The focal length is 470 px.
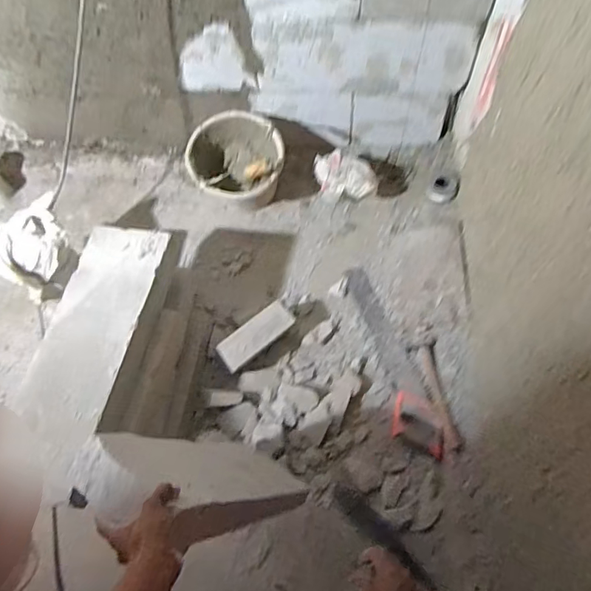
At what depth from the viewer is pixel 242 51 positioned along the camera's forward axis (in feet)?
4.284

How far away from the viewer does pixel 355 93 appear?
1395mm

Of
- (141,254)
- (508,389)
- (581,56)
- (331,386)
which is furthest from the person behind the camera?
(331,386)

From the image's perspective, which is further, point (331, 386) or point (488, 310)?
point (331, 386)

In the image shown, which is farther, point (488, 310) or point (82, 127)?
point (82, 127)

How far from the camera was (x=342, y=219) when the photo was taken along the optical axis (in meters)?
1.494

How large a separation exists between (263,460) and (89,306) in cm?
49.7

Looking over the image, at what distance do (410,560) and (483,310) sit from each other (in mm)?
599

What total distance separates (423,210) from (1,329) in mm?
1282

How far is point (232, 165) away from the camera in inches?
59.71

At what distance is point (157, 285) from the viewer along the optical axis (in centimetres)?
107.0

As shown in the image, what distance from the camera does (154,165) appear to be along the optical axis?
157.8 cm

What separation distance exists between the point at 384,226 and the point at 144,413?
885 millimetres

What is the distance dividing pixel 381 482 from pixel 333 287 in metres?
0.549

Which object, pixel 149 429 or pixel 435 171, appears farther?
pixel 435 171

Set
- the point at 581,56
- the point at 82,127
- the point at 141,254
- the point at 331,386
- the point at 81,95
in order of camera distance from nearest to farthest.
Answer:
the point at 581,56 < the point at 141,254 < the point at 331,386 < the point at 81,95 < the point at 82,127

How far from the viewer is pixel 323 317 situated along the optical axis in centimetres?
133.1

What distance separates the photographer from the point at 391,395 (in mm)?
1206

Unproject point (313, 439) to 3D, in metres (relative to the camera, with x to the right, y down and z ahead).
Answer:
(0.043, 0.351, 1.139)

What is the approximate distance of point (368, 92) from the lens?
1390 millimetres

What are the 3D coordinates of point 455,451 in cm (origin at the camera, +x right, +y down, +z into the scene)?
(37.5, 36.7, 109.3)

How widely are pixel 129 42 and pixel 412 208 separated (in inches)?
36.09

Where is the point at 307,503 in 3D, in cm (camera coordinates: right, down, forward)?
(2.8, 49.2, 109.9)
